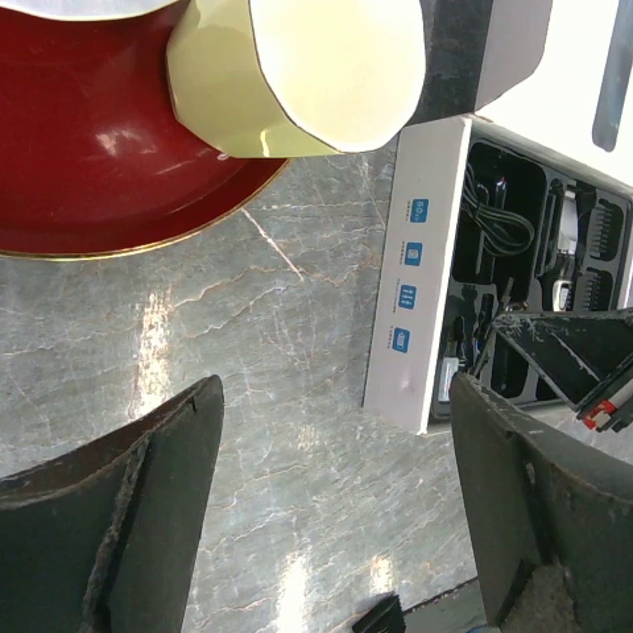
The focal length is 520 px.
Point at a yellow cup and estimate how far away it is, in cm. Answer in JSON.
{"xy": [276, 78], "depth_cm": 17.4}
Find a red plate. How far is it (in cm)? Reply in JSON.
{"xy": [50, 145], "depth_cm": 23.3}
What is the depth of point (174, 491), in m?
0.104
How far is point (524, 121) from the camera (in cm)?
35.0
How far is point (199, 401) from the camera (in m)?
0.122
